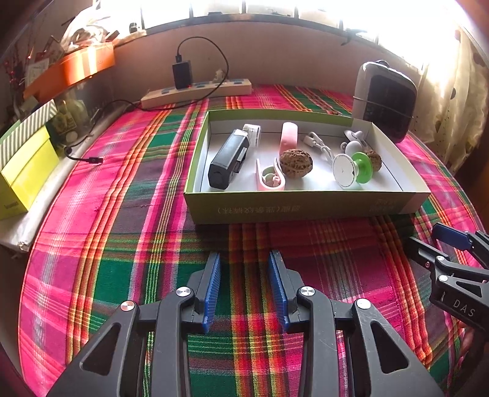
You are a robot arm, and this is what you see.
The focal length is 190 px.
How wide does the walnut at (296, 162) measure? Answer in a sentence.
Edge to edge, the walnut at (296, 162) spans 0.031 meters.
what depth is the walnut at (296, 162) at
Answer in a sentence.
The distance from the camera to the walnut at (296, 162) is 0.160 meters.
